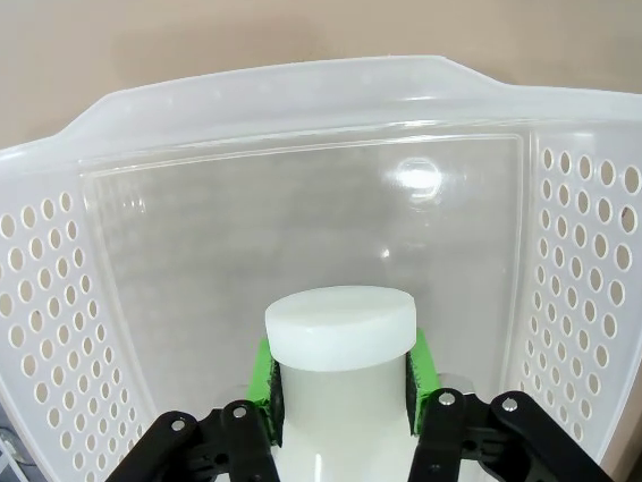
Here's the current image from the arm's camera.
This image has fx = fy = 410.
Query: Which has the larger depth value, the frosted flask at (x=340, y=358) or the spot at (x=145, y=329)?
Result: The spot at (x=145, y=329).
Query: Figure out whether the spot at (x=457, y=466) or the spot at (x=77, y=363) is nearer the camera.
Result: The spot at (x=457, y=466).
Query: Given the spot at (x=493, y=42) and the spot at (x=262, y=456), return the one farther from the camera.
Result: The spot at (x=493, y=42).
